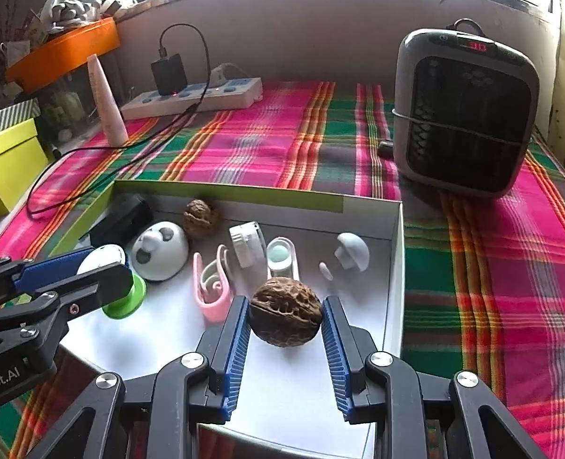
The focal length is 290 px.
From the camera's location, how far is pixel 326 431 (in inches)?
4.48

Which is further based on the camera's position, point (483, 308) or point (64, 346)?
point (483, 308)

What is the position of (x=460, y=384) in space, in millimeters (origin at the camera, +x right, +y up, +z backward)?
(49, -42, -60)

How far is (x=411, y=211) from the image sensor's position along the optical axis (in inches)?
8.30

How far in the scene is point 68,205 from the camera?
280 millimetres

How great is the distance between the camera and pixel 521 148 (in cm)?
15.7

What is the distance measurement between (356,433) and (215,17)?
0.620 meters

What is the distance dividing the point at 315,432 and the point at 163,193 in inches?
7.96

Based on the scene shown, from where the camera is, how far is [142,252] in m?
0.184

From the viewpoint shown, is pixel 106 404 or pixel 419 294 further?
pixel 419 294

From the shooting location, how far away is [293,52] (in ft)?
1.512

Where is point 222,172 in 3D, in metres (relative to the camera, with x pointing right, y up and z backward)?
(-0.058, 0.055, -0.271)

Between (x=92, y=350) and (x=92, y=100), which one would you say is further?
(x=92, y=100)

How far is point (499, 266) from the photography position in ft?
0.540

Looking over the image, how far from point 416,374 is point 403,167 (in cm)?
19.3

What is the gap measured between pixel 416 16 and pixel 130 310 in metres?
0.566

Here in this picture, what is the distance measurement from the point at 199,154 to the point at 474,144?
270 millimetres

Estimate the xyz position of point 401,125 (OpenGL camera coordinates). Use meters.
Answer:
(0.094, 0.082, -0.204)

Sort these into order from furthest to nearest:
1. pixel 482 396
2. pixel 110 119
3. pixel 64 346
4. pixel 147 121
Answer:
pixel 147 121 → pixel 110 119 → pixel 64 346 → pixel 482 396

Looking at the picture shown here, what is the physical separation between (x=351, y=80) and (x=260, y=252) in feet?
1.337

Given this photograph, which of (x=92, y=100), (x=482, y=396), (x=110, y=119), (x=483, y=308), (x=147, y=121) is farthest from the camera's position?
(x=92, y=100)

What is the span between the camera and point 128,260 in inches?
8.05

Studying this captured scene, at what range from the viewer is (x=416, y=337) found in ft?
0.469
